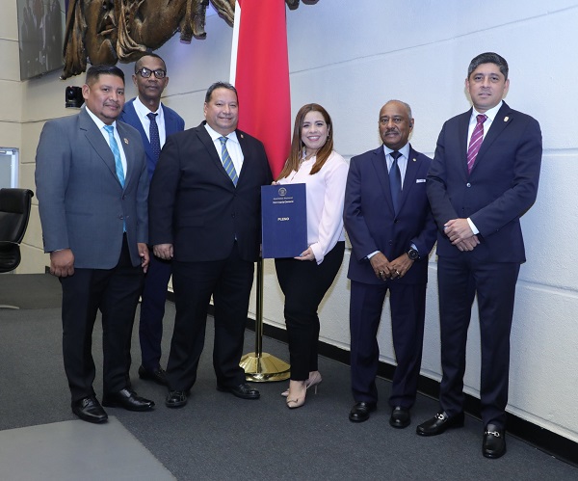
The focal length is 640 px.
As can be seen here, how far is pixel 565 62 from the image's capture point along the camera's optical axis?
2559 mm

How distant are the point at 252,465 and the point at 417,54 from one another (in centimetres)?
216

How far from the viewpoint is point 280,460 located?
7.98ft

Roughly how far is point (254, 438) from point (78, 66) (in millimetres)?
5134

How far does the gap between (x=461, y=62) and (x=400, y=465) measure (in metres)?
1.85

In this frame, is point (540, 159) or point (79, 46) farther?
point (79, 46)

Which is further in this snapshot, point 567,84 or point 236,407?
point 236,407

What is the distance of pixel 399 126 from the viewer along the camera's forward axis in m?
2.75

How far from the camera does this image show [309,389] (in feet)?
10.8

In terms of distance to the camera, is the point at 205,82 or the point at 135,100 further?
the point at 205,82

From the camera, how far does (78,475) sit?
2221 millimetres

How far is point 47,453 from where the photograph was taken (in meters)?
2.39

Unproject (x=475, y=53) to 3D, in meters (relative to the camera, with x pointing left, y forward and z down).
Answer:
(-0.86, 2.98, -0.86)

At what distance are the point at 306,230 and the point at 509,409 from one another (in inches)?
46.8

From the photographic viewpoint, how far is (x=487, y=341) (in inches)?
101

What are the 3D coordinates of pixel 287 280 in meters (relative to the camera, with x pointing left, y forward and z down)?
(0.01, 3.02, 0.19)

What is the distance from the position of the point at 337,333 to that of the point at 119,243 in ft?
5.46

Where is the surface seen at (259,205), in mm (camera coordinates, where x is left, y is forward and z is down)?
(139, 3041, -164)

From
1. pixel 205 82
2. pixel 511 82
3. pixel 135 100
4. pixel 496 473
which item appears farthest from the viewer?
pixel 205 82

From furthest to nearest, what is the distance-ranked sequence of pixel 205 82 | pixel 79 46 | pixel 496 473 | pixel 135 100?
pixel 79 46 > pixel 205 82 > pixel 135 100 > pixel 496 473

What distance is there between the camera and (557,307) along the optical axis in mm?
2635

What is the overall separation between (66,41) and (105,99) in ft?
15.2

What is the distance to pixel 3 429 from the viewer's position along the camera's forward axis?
2660 millimetres
